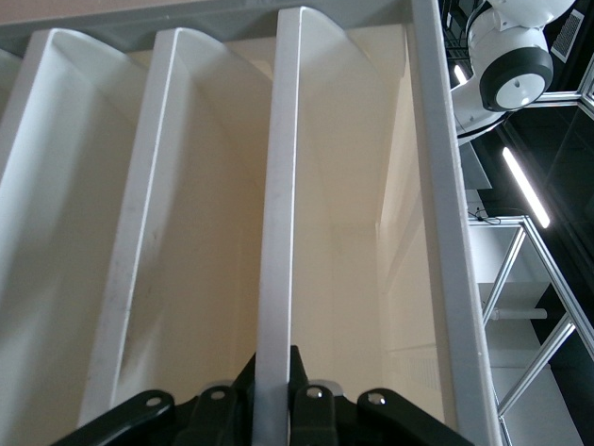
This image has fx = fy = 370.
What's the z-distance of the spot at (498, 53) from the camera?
about 48.4 centimeters
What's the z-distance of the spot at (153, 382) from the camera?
about 17.1 centimeters
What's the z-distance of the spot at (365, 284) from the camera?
about 45.1 centimeters
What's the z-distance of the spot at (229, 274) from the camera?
about 27.4 centimeters
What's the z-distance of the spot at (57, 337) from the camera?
about 19.8 centimeters
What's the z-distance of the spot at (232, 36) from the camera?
about 19.9 centimeters
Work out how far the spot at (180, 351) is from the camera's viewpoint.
about 19.8 centimeters
